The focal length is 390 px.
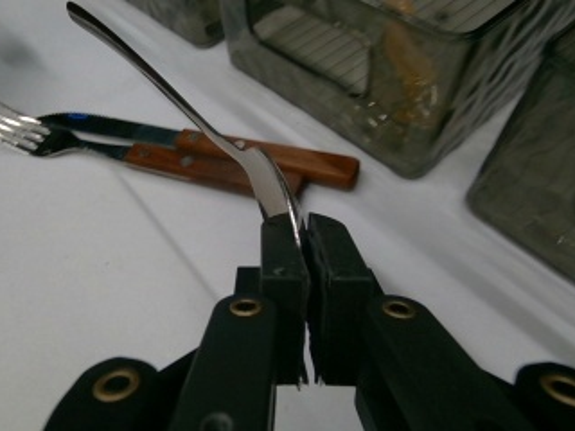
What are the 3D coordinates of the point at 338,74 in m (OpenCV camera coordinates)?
(0.024, -0.066, 0.184)

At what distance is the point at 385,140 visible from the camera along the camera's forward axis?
0.616 ft

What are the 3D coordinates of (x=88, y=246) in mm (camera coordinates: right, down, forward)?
(-96, 15, 182)

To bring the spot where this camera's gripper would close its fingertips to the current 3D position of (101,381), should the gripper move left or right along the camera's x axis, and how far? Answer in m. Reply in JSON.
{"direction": "left", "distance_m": 0.028}

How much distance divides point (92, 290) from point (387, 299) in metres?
0.14

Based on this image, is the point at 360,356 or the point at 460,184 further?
the point at 460,184

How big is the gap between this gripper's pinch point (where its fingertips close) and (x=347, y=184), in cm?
8.1

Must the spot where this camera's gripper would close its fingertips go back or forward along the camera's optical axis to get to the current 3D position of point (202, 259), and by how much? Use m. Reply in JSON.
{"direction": "forward", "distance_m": 0.062}

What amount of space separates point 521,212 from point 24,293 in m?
0.22

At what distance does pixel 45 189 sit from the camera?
20.5cm

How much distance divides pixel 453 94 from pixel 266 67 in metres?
0.11

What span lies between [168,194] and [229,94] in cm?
8.0

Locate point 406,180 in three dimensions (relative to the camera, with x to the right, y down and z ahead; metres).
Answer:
(0.058, -0.017, 0.194)

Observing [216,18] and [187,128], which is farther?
[216,18]

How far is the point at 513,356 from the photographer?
14.7 centimetres

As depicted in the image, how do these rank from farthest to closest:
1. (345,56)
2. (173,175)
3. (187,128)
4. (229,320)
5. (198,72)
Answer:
(198,72), (187,128), (173,175), (345,56), (229,320)

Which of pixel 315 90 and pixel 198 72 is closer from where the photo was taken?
pixel 315 90

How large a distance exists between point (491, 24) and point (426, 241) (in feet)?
0.28

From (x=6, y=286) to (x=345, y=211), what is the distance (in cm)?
16.3

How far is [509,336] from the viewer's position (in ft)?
0.49

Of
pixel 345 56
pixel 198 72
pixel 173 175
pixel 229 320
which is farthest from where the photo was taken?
pixel 198 72

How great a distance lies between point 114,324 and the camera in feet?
0.53

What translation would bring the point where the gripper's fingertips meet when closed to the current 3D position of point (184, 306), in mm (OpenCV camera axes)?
(-45, 32, 50)

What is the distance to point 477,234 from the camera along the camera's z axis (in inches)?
6.91

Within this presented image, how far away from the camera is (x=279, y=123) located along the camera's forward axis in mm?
221

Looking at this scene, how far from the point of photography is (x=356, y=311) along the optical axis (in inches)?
2.90

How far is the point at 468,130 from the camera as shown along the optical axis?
0.20 meters
